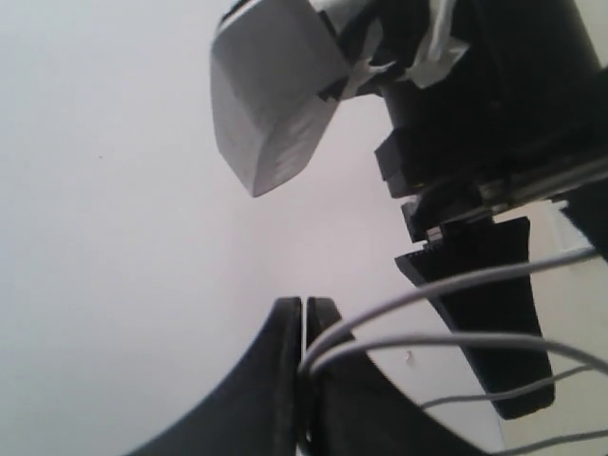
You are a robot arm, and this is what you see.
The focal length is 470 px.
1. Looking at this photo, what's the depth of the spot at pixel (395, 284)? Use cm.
69.2
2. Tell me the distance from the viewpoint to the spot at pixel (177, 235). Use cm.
62.1
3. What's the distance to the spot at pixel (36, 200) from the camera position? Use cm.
58.6
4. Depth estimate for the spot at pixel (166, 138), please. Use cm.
65.8
